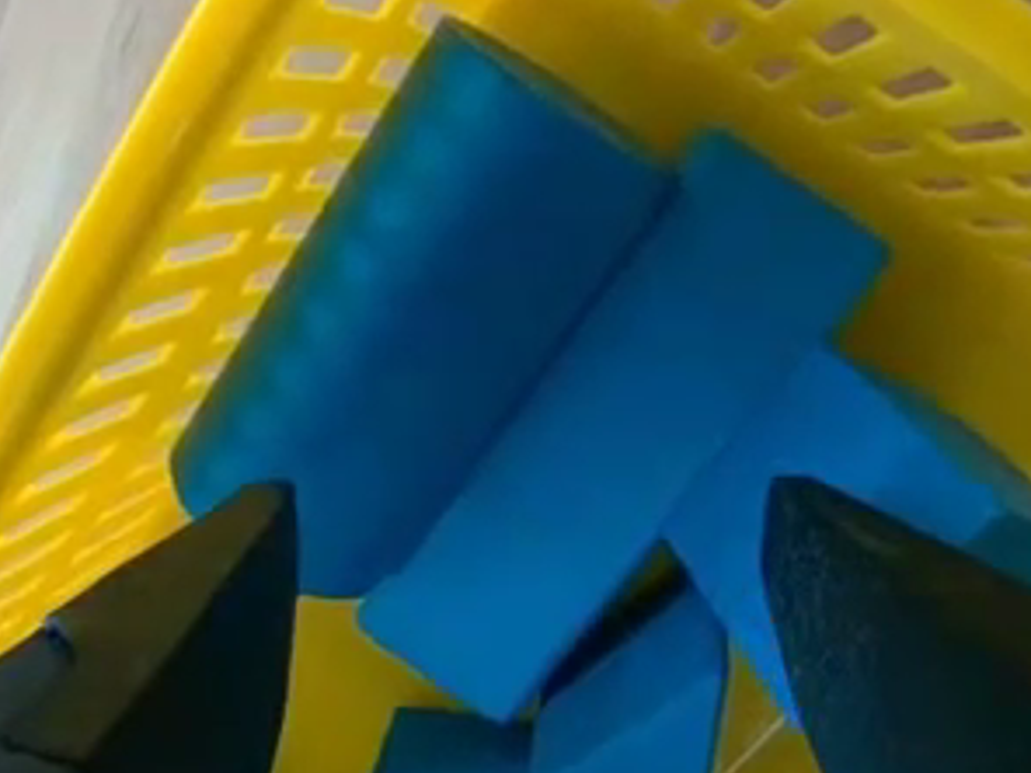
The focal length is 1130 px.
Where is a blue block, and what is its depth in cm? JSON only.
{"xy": [733, 294], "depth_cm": 12.1}
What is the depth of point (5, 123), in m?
0.152
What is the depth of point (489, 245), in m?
0.115
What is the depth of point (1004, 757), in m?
0.069
